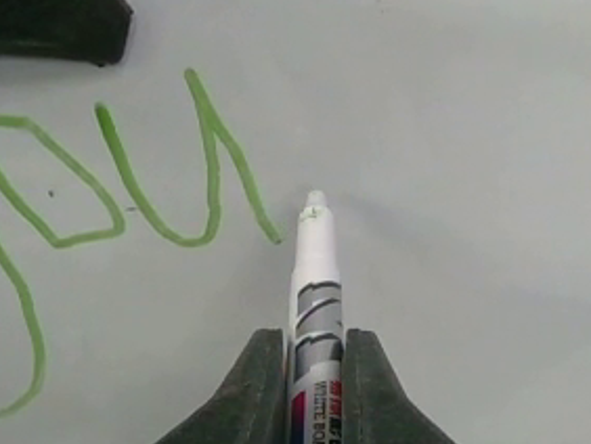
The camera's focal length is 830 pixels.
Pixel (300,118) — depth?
0.185 metres.
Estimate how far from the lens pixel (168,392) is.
0.229 metres.
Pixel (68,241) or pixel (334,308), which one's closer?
Pixel (334,308).
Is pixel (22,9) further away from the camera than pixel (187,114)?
No.
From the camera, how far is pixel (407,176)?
0.198 metres.
